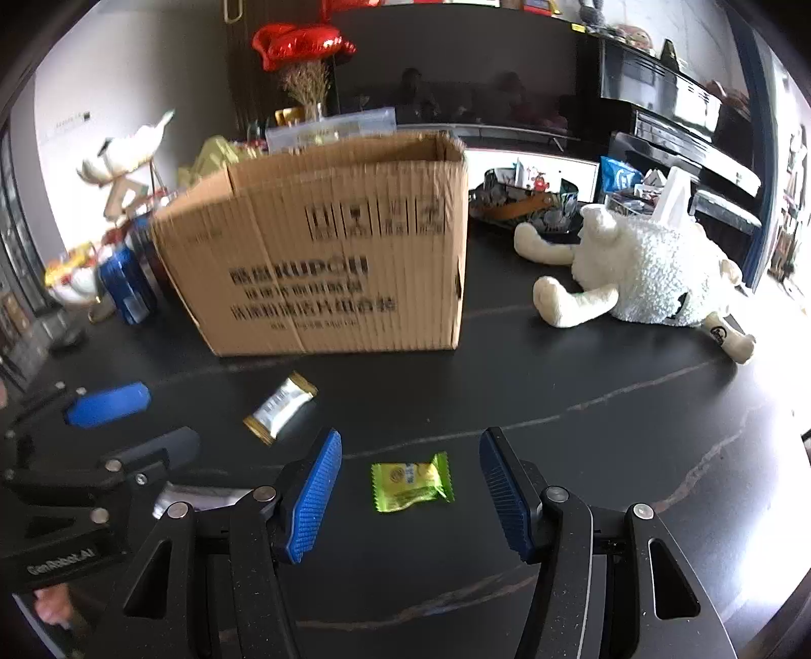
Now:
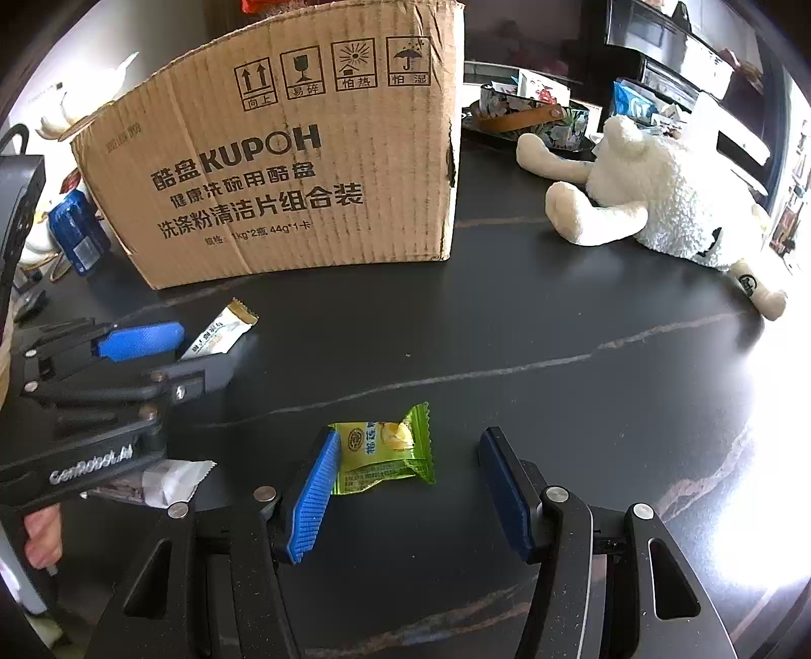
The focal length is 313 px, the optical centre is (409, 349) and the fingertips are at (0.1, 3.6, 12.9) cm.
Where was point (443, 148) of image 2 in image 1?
[453, 275]
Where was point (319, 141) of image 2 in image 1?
[366, 267]
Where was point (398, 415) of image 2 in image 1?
[428, 459]
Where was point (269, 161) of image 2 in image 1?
[329, 277]
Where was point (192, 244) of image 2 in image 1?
[258, 327]
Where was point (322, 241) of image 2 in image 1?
[364, 335]
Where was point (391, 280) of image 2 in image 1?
[413, 363]
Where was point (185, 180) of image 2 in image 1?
[259, 280]
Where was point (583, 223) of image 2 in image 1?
[561, 311]
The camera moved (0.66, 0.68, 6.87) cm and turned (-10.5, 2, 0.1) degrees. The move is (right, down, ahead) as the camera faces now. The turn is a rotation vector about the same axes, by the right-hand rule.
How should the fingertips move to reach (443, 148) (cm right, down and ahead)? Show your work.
Same point in image 1: (453, 275)
Lens distortion: too large to triangulate
Depth by eye ≈ 12.1 cm
Right of the camera ≈ 1.5 cm
Down from the camera ≈ -9.1 cm
Offset = (right, down, depth) − fingertips = (1.5, -9.1, 12.1) − (0.1, 3.6, 12.9) = (1.4, -12.7, -0.8) cm
Between the fingers? no
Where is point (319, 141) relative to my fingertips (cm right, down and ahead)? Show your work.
Same point in image 1: (366, 267)
Lens distortion: too large to triangulate
Depth by eye ≈ 11.4 cm
Right of the camera ≈ -4.1 cm
Down from the camera ≈ -9.4 cm
Offset = (right, down, depth) − fingertips = (-4.1, -9.4, 11.4) − (0.1, 3.6, 12.9) = (-4.2, -13.0, -1.5) cm
Between the fingers? no
